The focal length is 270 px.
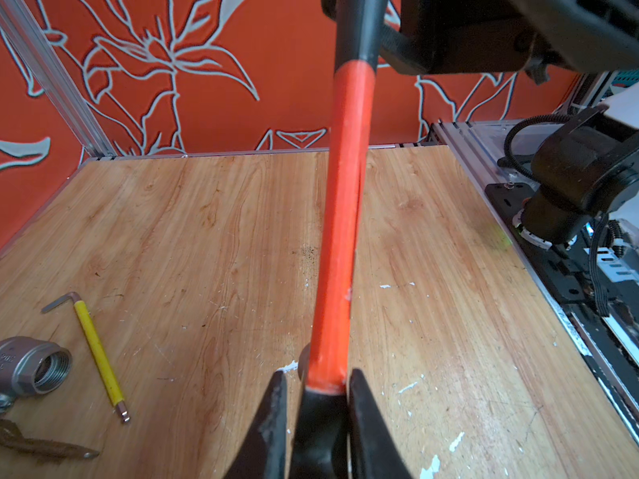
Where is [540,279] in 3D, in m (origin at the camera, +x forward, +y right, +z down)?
(0.333, 0.274, 0.046)

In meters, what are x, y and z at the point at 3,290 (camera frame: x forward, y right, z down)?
(0.343, -0.401, 0.061)

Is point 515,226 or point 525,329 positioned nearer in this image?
point 525,329

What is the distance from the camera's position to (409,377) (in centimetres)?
26.6

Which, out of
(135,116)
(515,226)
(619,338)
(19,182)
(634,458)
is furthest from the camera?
(135,116)

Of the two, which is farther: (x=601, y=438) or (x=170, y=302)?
(x=170, y=302)

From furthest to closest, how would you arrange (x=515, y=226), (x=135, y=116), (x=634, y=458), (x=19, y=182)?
(x=135, y=116), (x=19, y=182), (x=515, y=226), (x=634, y=458)

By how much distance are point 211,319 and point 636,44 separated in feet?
1.17

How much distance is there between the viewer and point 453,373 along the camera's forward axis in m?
0.27

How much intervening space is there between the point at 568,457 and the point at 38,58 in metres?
0.85

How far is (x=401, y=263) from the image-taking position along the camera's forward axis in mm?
353

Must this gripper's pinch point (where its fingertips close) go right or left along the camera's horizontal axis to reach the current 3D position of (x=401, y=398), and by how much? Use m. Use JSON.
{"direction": "right", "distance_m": 0.076}

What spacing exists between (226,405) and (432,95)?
2.014 ft

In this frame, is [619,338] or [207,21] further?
[207,21]

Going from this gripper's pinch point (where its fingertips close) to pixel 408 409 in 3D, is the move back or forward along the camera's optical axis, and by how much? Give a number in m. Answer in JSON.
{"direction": "forward", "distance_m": 0.153}

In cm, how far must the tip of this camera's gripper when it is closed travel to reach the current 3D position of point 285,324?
21.4

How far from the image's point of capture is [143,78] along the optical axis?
19.84 inches

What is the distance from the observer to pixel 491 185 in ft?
1.43

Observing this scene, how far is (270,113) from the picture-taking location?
0.56 m

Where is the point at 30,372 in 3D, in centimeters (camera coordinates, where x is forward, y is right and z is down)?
(24.1, -25.6, 11.0)

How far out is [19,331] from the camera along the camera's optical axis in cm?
30.8

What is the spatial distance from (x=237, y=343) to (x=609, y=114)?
43.3 cm

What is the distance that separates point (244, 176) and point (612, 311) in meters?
0.53

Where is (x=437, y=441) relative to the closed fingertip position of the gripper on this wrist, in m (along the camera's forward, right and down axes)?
(0.137, 0.100, 0.114)

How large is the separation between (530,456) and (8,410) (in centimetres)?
46.6

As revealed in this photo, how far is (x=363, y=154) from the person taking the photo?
0.258ft

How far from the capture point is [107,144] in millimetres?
585
